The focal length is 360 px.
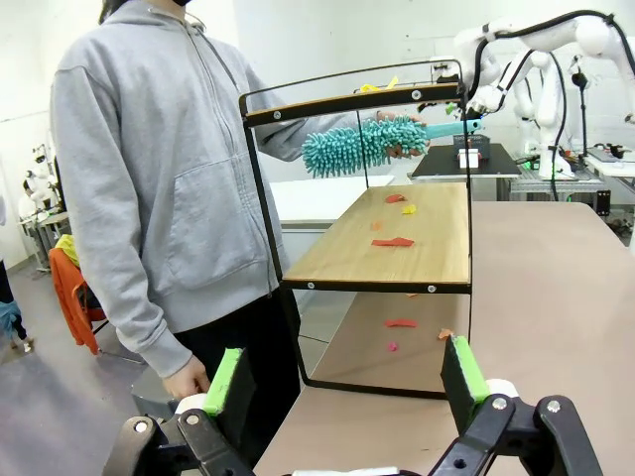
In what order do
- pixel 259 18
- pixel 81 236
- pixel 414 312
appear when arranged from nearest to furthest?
1. pixel 81 236
2. pixel 414 312
3. pixel 259 18

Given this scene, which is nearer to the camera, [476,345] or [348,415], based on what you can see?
[348,415]

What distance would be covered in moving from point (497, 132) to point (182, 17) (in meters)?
3.257

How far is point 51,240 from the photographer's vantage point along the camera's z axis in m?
3.292

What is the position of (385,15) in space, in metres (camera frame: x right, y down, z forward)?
(0.674, -2.290, 3.064)

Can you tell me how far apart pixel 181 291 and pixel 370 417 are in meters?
0.342

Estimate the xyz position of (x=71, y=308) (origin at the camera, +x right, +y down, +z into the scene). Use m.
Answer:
(-1.476, 0.391, 1.779)

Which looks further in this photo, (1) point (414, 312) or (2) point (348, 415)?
(1) point (414, 312)

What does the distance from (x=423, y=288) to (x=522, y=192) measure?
1802mm

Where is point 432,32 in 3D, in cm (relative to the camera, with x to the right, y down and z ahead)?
(111.9, -207.9, 299.4)

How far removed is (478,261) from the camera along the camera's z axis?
68.2 centimetres

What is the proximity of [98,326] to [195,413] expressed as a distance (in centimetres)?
267.9

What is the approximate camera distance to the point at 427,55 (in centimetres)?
310.4

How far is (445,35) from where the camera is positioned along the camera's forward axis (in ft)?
9.702

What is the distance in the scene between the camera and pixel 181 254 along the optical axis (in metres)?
0.523

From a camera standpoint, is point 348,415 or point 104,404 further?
point 104,404

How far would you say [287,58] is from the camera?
2.315 metres

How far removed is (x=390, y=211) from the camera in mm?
551

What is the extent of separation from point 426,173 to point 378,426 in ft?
5.906

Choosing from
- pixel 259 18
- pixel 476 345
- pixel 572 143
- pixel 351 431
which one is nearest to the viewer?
pixel 351 431

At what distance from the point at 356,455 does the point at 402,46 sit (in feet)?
11.987

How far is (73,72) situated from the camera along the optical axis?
37.3 cm

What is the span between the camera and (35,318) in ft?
8.124
